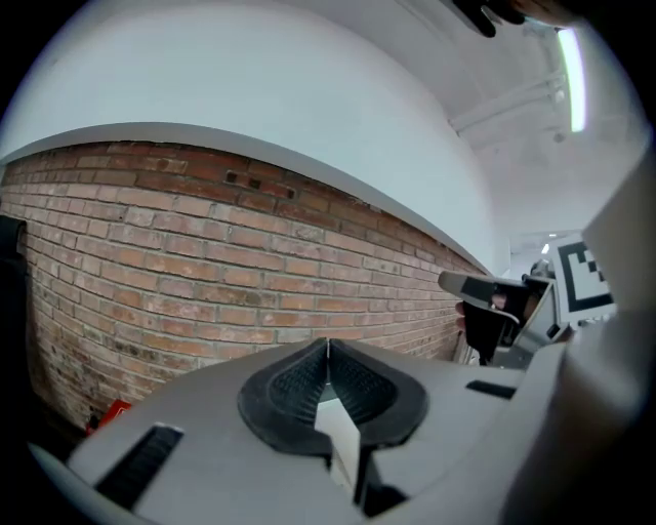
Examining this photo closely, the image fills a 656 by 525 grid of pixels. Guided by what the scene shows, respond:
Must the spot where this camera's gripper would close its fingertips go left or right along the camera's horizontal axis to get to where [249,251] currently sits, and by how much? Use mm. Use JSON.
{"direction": "left", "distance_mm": 244}

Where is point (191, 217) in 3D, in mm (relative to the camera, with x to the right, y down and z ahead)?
(-399, -130, 354)

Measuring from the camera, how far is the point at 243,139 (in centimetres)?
30.9

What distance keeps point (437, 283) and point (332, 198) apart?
0.895m

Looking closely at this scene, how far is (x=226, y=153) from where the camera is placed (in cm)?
38.6

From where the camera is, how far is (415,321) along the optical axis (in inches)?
31.54

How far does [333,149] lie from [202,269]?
0.519 metres

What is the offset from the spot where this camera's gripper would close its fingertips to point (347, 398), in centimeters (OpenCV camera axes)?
(0.5, 3.6, -2.8)

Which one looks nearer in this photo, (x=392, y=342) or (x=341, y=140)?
(x=341, y=140)

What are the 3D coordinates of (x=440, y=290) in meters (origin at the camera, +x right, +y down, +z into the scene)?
(0.786, 0.199, 0.943)

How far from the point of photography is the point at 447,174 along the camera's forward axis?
80.0 centimetres

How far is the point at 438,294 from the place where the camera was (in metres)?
0.929

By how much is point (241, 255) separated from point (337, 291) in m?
0.350

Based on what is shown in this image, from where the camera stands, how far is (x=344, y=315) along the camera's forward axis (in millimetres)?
579

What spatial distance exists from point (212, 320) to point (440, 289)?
49.63 inches

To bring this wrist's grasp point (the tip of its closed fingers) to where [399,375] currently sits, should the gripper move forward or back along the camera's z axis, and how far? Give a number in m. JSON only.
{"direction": "back", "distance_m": 0.051}

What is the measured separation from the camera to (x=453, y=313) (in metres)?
1.090

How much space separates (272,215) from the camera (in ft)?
1.519

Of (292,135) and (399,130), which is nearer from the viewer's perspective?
(292,135)

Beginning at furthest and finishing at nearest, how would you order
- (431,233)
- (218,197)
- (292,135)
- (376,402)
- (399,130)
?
(431,233)
(399,130)
(218,197)
(292,135)
(376,402)

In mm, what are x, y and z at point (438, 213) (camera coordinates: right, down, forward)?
(561, -250, 677)

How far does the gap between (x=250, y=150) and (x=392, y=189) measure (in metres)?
0.478

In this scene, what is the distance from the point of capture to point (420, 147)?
65.1cm

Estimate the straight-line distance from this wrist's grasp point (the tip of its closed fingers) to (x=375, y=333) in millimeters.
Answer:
644

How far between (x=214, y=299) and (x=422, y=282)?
991 mm

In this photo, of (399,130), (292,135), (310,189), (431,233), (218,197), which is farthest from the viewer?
(431,233)

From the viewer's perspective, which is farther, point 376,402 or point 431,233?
point 431,233
